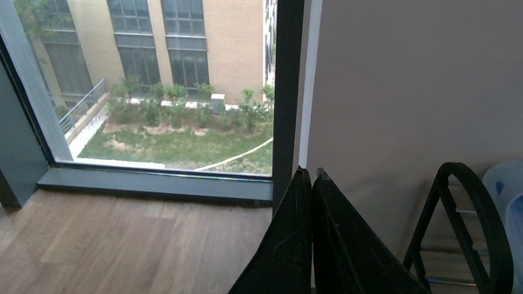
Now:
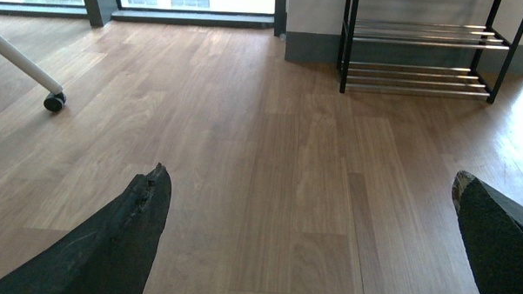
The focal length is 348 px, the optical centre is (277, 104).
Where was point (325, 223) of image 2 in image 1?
hidden
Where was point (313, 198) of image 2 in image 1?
hidden
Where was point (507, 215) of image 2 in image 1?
on the gripper
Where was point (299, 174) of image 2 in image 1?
hidden
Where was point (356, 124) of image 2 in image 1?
hidden
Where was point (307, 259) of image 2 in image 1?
hidden
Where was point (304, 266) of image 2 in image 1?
hidden
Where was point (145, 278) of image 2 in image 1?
on the gripper
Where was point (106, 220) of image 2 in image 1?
on the gripper
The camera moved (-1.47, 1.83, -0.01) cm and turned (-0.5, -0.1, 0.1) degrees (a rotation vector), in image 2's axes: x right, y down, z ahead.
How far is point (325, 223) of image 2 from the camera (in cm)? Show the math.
Same point in image 1: hidden, so can't triangulate
Depth ≈ 69.1 cm
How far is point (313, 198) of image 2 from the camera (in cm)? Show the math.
Same point in image 1: hidden, so can't triangulate
Depth ≈ 74.4 cm
